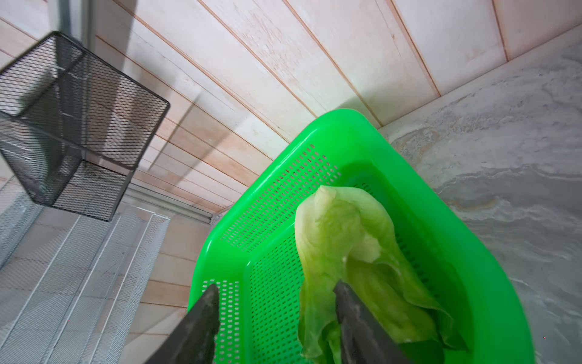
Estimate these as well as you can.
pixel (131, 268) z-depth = 52.3 cm
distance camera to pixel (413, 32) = 22.6 cm
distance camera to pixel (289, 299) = 31.4 cm
